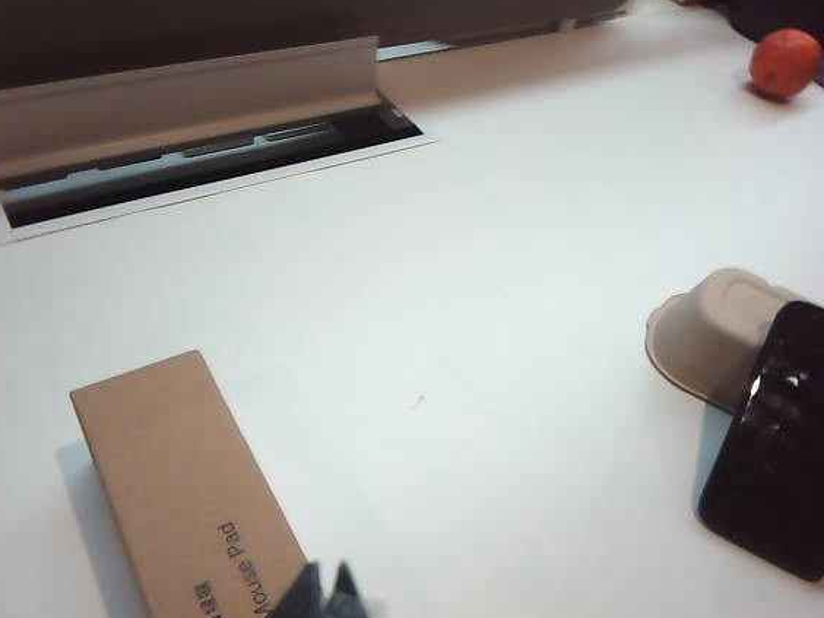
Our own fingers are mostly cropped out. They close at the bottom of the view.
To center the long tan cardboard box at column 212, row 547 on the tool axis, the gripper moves 0.071 m left and 0.147 m down.
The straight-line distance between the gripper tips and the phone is 0.395 m.
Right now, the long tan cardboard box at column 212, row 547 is 0.216 m from the gripper tips.
